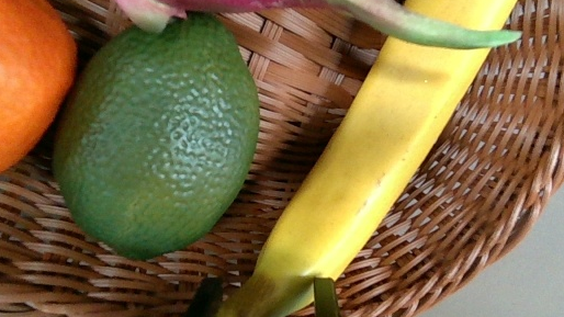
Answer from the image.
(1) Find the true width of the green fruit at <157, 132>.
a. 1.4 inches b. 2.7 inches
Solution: b. 2.7 inches
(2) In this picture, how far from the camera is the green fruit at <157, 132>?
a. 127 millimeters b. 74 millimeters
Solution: a. 127 millimeters
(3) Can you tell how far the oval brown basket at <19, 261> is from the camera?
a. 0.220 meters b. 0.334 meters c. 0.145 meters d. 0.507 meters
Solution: c. 0.145 meters
